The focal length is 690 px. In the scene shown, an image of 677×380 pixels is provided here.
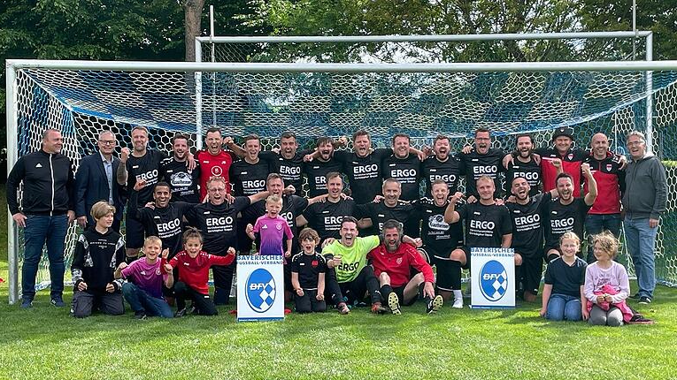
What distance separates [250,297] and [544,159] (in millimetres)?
3804

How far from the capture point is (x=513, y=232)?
741cm

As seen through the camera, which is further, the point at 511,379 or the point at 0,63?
the point at 0,63

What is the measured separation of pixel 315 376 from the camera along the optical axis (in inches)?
170

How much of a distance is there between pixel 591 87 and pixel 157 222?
202 inches

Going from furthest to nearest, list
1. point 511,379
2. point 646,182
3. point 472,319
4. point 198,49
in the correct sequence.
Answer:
1. point 198,49
2. point 646,182
3. point 472,319
4. point 511,379

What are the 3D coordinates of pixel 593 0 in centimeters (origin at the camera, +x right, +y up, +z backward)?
(580, 432, -1563)

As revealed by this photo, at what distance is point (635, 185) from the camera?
731 centimetres

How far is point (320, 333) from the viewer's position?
5.58 meters

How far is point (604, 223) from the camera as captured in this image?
24.9ft

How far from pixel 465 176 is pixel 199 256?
3.31 meters

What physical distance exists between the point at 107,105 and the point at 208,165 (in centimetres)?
178

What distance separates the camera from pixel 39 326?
5.96 metres

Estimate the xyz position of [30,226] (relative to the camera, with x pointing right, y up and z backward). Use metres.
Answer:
(-3.15, -0.38, -7.03)

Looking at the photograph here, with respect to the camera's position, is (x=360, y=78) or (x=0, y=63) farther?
(x=0, y=63)

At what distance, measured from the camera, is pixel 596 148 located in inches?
299

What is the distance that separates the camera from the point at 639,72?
767 centimetres

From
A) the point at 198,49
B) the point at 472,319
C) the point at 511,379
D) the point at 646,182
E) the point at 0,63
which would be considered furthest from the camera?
the point at 0,63

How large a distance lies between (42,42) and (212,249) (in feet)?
41.7

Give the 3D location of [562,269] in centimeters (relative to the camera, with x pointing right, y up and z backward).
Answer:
(208, -74, -637)

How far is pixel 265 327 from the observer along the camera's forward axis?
19.2 feet

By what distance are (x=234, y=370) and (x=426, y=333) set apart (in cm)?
178
